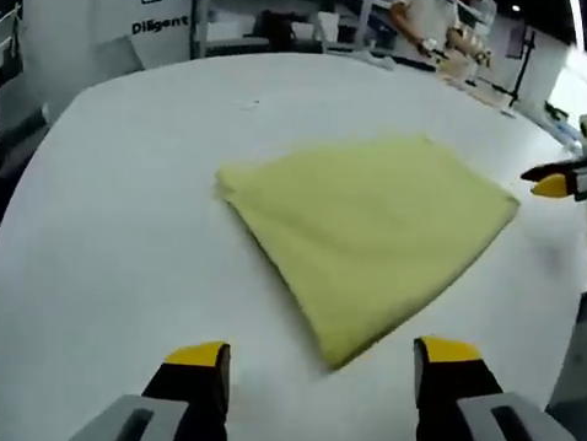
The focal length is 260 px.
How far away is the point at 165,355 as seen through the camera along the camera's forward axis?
144 millimetres

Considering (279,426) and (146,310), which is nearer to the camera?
(279,426)

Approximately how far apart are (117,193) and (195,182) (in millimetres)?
101

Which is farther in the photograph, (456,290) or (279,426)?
(456,290)

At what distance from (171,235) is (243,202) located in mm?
76

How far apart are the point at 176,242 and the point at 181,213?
0.119 feet

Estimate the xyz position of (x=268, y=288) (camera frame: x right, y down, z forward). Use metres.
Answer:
(-0.019, 0.050, 0.190)

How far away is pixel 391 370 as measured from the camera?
0.147 metres

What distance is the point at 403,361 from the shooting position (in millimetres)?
150

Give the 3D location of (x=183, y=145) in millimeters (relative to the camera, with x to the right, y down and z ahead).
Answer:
(-153, -102, 326)

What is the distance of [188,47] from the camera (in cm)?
193.2

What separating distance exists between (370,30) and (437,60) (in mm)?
2162

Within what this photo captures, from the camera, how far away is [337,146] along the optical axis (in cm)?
34.5

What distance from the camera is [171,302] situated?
172mm

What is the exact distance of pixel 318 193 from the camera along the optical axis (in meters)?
0.267

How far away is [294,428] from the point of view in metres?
0.119

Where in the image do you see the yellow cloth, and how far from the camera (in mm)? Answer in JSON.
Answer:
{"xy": [373, 227], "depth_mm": 237}

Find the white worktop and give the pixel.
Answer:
(96,215)

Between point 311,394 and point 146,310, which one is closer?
point 311,394
